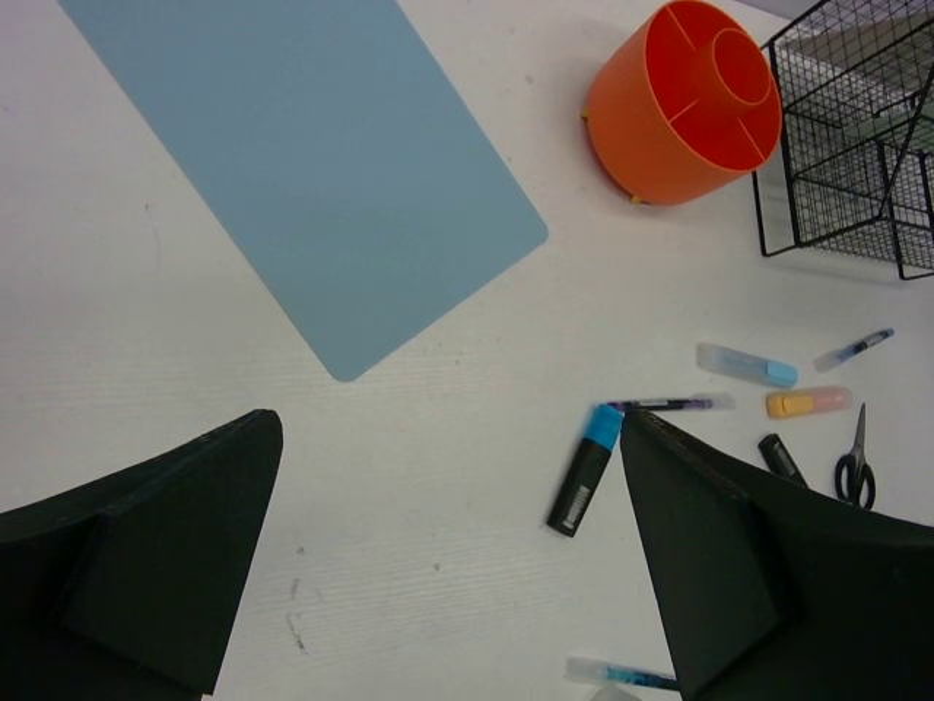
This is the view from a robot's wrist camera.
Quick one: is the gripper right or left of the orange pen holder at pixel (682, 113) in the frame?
left
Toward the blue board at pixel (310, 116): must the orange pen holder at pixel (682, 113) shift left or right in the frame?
left
